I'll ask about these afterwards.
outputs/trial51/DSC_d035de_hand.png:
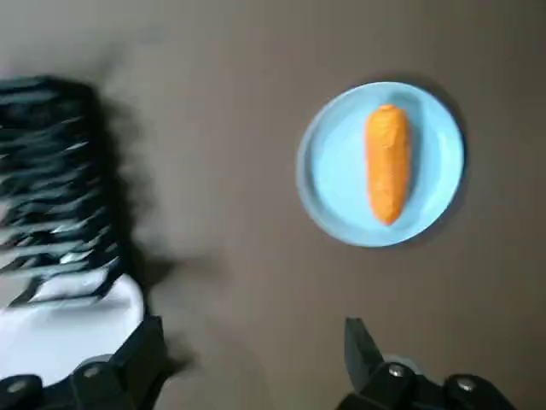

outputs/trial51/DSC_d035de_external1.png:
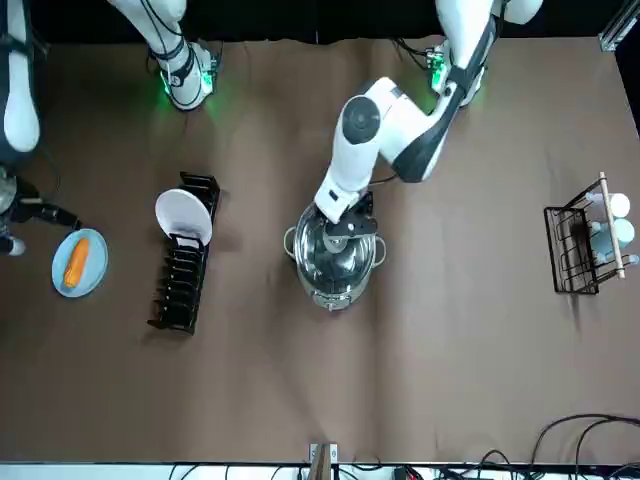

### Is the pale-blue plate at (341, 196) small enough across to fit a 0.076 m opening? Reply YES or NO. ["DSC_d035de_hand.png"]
NO

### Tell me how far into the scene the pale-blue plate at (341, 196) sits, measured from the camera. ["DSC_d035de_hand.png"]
0.394 m

